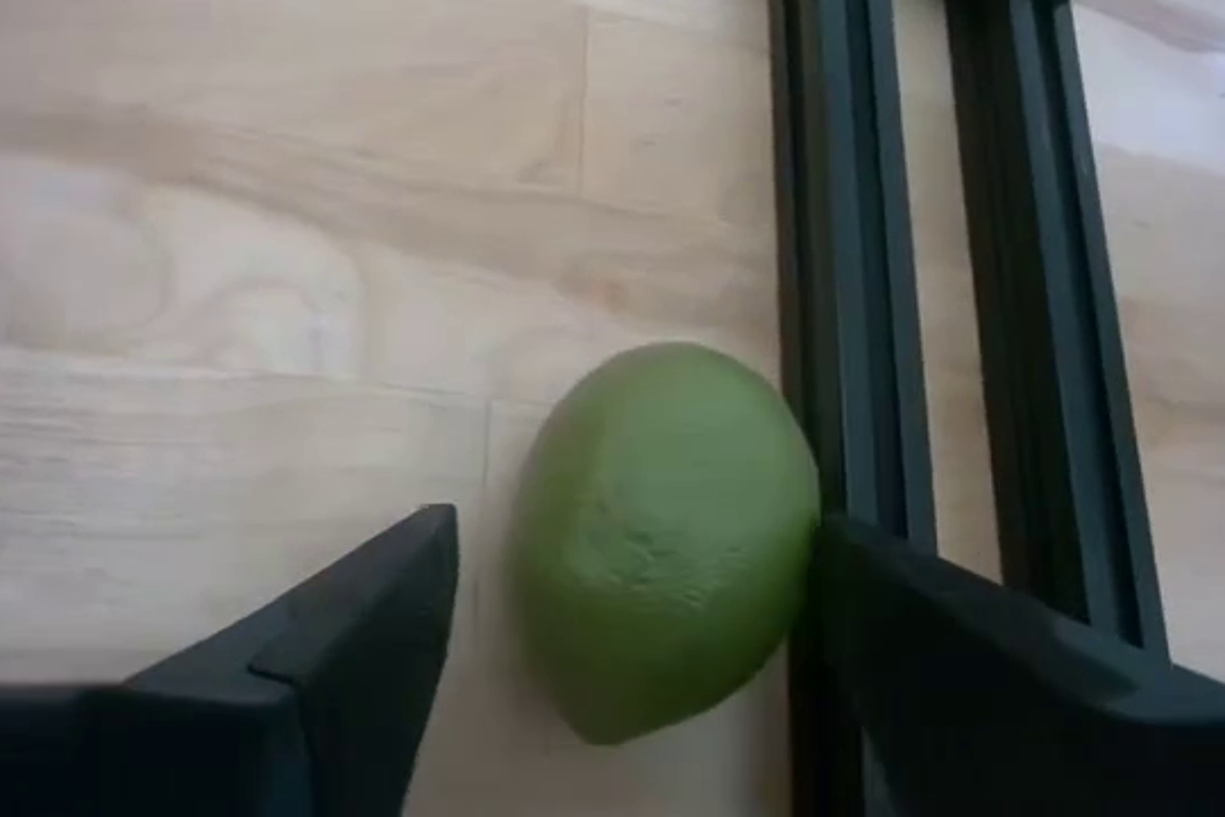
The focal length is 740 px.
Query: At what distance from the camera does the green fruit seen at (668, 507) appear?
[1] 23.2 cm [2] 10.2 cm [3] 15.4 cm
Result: [2]
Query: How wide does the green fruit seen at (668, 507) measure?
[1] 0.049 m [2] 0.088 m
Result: [1]
